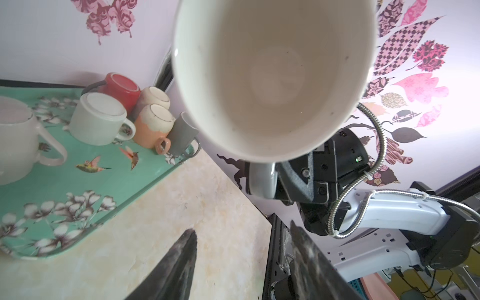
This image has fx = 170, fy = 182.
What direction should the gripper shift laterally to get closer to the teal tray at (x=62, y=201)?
left

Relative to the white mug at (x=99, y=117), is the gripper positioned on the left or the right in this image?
right

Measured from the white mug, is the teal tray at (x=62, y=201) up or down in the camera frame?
down

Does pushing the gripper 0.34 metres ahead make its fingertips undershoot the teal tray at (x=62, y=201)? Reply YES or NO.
NO

